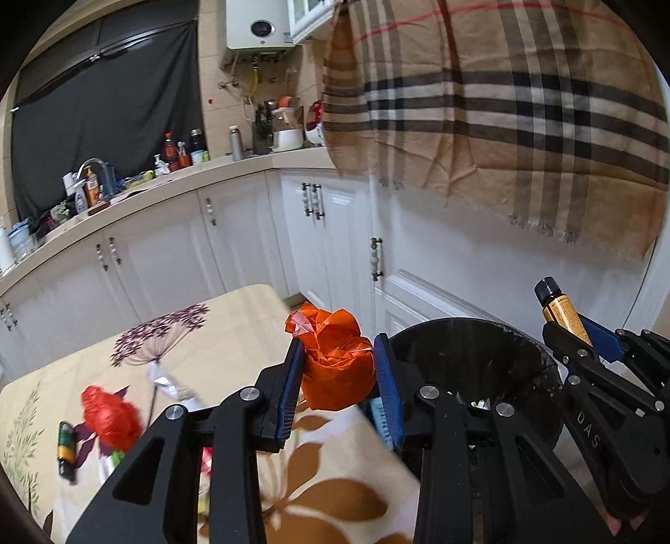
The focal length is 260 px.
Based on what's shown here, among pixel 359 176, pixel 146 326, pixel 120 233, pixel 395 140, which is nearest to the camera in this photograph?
pixel 146 326

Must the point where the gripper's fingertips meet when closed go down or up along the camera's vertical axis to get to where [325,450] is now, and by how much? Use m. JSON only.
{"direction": "down", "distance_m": 0.087}

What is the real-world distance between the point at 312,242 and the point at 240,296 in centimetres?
64.1

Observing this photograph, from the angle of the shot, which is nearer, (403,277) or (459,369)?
(459,369)

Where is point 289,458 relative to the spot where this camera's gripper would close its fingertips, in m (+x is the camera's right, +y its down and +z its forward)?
(-0.036, 0.093, 0.020)

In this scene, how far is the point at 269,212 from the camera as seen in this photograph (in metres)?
1.05

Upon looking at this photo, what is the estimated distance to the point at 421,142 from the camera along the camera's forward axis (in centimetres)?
34.5

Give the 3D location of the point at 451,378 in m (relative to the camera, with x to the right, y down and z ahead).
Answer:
(0.180, 0.155, 0.360)

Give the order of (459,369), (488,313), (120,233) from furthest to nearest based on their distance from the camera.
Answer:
(120,233) → (488,313) → (459,369)

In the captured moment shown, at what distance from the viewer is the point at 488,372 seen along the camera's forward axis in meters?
0.34

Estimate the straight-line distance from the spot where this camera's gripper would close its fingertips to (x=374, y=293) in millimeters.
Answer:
609

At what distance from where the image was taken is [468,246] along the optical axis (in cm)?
41.5

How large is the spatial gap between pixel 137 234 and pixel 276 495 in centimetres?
102.1

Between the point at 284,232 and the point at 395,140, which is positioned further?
the point at 284,232

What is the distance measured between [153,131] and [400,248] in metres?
1.52

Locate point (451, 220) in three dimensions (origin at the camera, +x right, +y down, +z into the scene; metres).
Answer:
(0.205, -0.110, 0.426)

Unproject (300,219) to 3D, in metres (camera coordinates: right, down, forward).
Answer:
(-0.152, -0.240, 0.981)

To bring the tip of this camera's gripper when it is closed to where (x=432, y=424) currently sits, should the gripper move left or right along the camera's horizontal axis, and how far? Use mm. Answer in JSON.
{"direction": "right", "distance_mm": 28}

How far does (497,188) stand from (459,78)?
6.58 inches

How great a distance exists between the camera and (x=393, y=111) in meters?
0.36

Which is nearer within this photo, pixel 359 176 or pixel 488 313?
pixel 488 313

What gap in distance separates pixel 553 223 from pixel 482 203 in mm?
108

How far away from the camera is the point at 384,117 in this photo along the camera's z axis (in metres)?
0.39

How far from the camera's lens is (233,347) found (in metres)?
0.26

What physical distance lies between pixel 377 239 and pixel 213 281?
2.552 feet

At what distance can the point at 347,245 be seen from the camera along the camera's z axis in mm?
755

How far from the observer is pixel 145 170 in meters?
1.07
